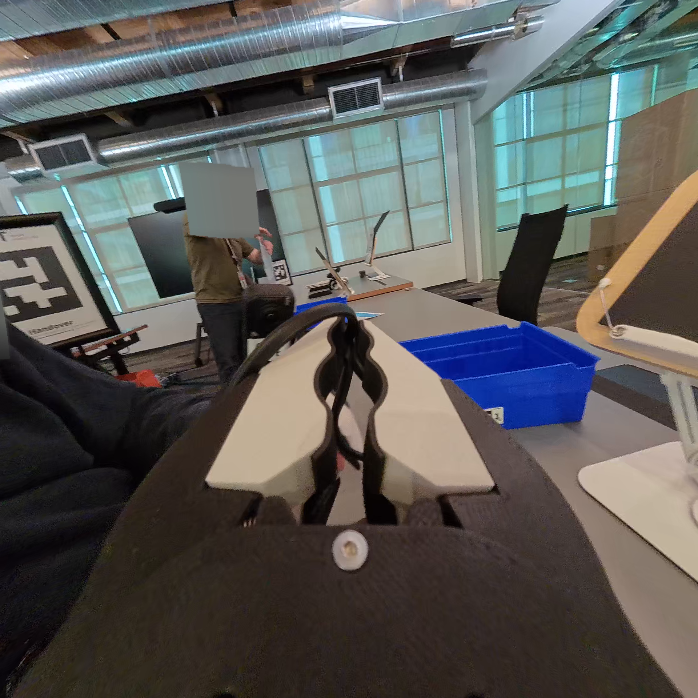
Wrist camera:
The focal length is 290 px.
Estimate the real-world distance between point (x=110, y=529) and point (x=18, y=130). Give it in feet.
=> 18.4 ft
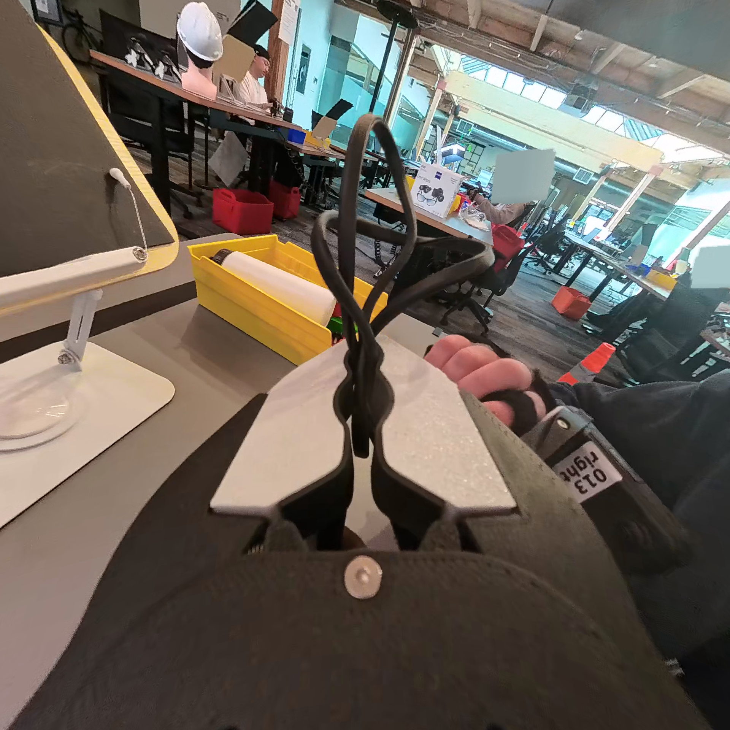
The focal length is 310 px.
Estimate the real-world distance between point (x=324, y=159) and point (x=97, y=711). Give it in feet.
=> 13.9 ft
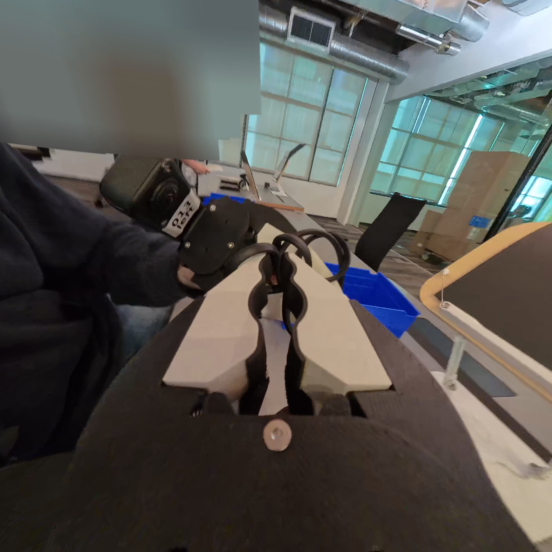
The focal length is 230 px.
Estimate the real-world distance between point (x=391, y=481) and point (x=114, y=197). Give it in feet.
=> 0.5 ft
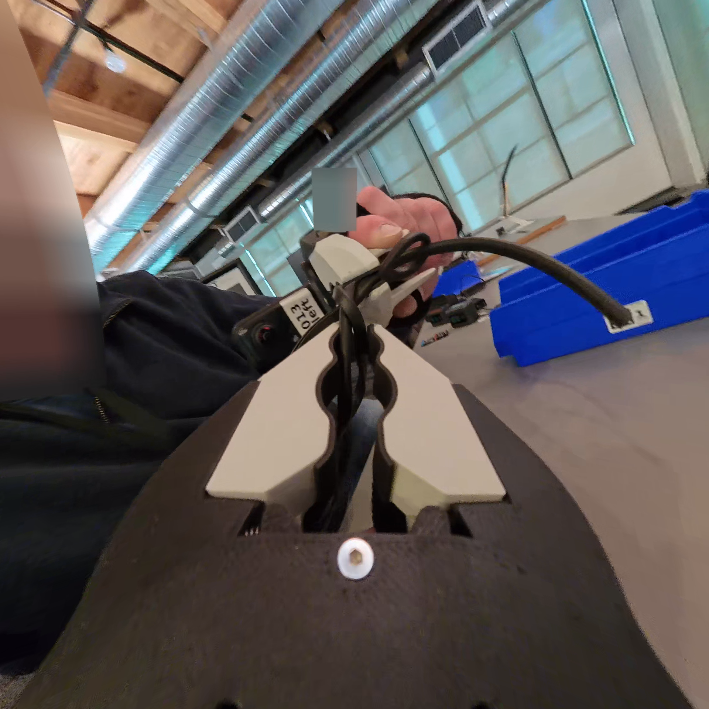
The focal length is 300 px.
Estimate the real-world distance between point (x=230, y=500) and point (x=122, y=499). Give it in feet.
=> 1.0 ft
